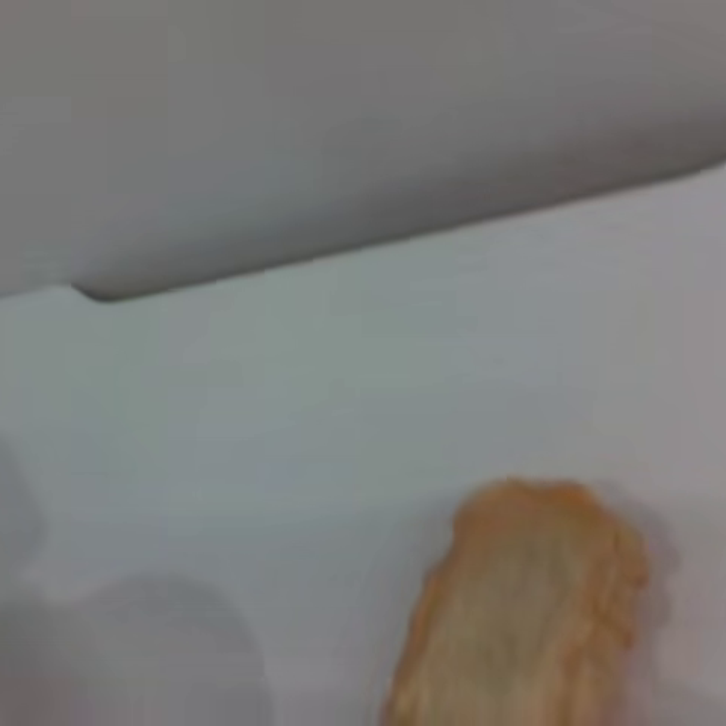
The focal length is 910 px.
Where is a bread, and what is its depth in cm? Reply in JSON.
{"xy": [522, 626], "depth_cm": 27.1}
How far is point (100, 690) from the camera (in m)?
0.39
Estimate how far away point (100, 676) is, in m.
0.39
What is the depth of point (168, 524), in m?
0.41
